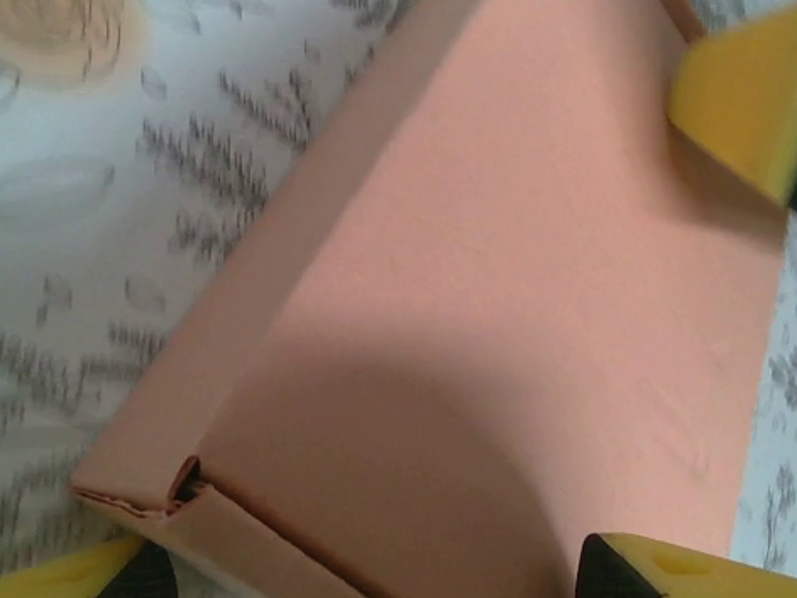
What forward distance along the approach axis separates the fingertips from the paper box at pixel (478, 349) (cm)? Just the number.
2
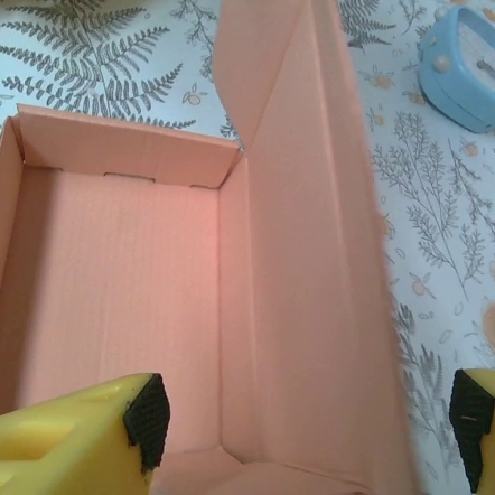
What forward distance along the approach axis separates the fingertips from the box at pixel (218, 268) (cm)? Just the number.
13
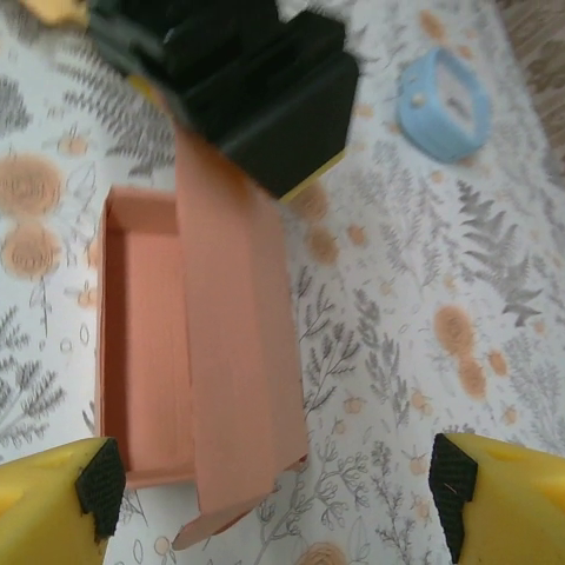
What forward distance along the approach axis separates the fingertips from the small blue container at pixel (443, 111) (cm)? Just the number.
36
